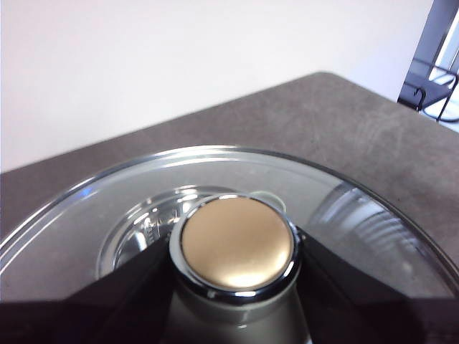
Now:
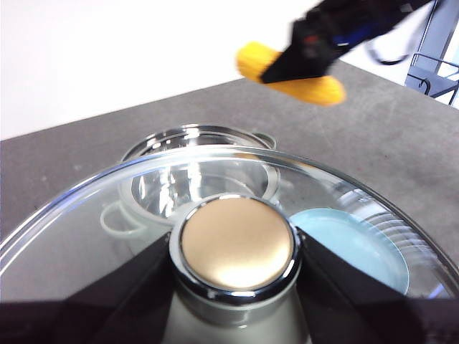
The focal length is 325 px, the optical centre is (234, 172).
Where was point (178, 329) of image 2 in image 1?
moved
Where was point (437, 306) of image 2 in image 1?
on the gripper
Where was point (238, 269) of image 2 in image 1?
moved
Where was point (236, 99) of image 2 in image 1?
[230, 126]
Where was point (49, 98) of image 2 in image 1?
[20, 134]
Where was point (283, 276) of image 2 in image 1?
moved
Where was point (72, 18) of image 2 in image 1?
[43, 46]
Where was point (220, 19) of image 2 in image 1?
[212, 39]
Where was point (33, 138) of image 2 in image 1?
[2, 180]
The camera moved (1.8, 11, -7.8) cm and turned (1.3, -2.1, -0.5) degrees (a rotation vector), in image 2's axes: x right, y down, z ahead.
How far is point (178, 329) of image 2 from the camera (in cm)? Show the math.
Match in image 1: it moved, so can't triangulate
Depth ≈ 10.3 cm
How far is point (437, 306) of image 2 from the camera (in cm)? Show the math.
Match in image 1: it moves with the camera, so can't triangulate
Depth ≈ 5.6 cm
